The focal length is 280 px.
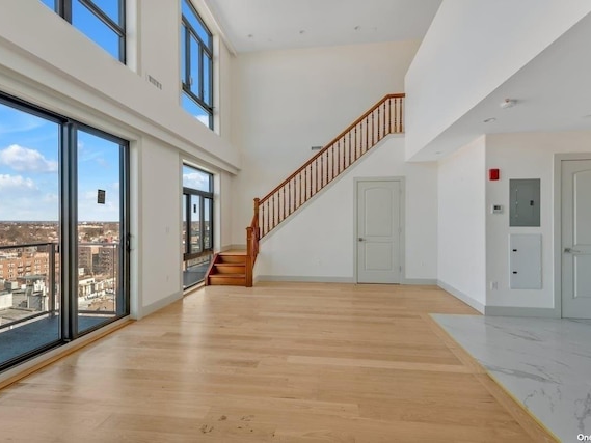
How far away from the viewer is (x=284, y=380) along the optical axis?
255 centimetres

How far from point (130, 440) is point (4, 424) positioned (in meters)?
1.00

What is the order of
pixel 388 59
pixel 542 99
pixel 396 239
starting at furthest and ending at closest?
1. pixel 388 59
2. pixel 396 239
3. pixel 542 99

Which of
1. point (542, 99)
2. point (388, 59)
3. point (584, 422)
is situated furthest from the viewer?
point (388, 59)

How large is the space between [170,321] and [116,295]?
864mm

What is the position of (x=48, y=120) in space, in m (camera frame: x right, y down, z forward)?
(-2.69, -1.10, 3.13)

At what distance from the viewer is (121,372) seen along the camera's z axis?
8.98ft

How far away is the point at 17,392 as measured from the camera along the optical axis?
246cm

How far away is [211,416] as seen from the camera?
211 cm

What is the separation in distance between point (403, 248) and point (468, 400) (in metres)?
4.16

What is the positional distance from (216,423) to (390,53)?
29.0ft

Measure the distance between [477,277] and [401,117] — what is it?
13.0 ft

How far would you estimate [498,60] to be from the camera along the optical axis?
259 centimetres

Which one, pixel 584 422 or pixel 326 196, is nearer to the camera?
pixel 584 422

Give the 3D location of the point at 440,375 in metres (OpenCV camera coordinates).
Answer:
(1.37, 1.44, 2.59)

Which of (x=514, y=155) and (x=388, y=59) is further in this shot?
(x=388, y=59)

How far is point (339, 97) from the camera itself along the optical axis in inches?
310

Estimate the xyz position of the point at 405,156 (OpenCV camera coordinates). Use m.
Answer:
(2.43, -1.44, 6.08)

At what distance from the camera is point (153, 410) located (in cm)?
218

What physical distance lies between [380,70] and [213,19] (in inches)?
175

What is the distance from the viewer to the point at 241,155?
8205 mm

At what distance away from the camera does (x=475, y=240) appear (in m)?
4.49

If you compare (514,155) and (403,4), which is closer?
(514,155)
